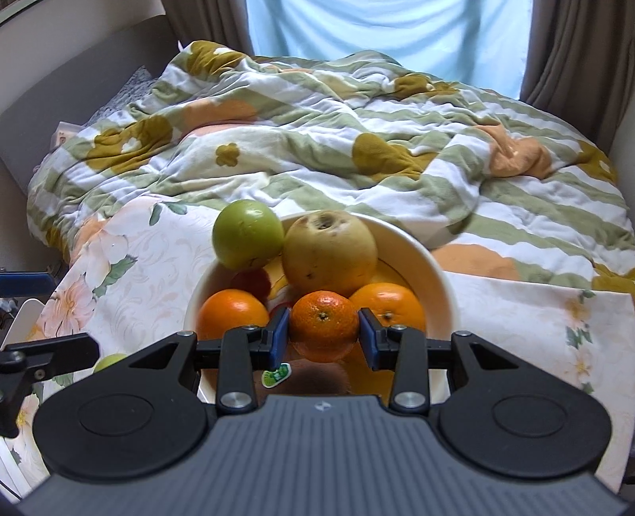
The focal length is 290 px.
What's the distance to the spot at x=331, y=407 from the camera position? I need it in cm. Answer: 5.6 centimetres
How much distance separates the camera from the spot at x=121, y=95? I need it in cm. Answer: 93.7 centimetres
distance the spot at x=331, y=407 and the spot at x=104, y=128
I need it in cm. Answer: 109.5 centimetres
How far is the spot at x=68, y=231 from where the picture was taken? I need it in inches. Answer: 25.1 inches
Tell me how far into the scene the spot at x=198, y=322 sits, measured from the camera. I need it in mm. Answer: 189 millimetres
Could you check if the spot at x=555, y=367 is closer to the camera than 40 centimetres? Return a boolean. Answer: true
